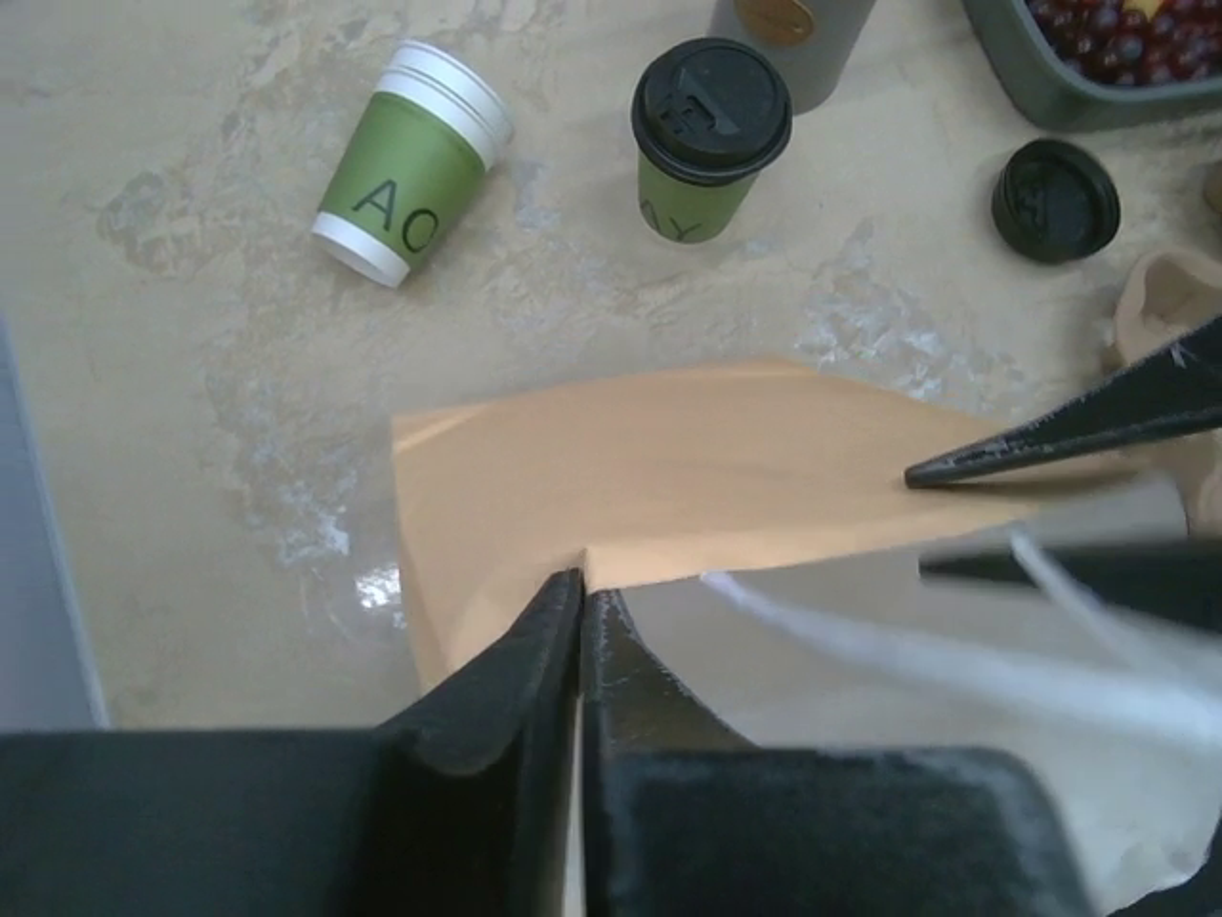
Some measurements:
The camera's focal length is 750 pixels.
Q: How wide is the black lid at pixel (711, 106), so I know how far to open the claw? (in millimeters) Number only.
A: 88
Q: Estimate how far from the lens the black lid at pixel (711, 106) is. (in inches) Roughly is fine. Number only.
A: 16
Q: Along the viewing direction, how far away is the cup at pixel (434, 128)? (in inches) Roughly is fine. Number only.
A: 17
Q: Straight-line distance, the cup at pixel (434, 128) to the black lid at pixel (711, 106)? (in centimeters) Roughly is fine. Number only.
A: 17
